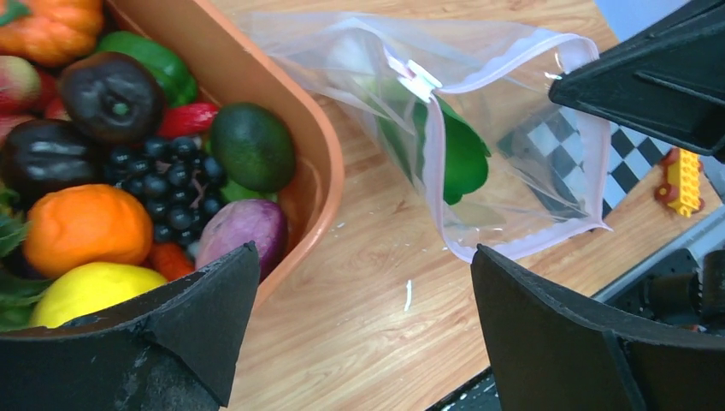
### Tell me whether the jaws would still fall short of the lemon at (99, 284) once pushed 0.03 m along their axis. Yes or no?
no

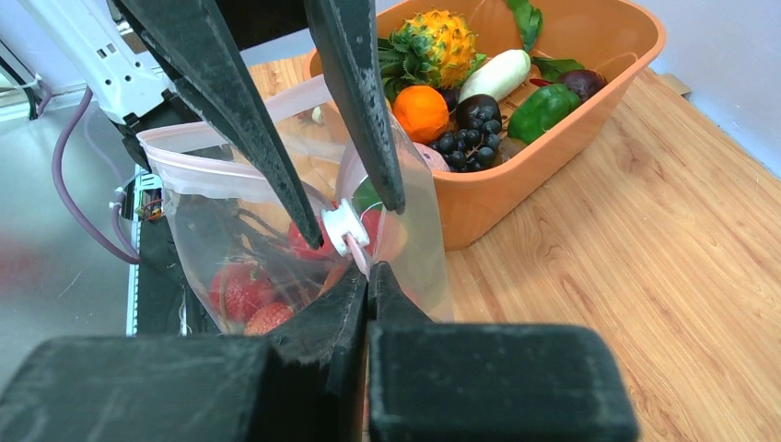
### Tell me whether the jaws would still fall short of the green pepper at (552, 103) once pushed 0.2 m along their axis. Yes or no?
yes

